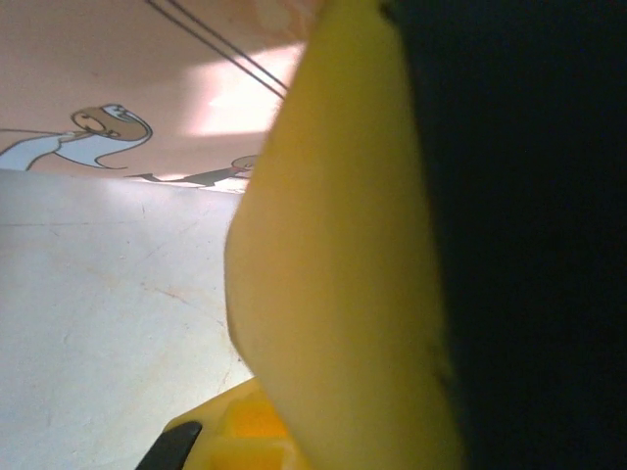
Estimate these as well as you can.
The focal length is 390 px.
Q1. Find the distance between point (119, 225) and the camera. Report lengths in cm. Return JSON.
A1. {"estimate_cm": 9.0}

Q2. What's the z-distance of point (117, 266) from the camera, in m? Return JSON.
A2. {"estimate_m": 0.088}

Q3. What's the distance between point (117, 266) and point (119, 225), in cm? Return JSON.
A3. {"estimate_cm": 1.0}

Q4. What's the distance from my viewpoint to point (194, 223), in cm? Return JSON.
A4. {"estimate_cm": 10.7}

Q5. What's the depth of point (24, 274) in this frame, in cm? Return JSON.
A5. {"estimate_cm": 7.4}

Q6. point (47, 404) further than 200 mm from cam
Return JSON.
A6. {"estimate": false}

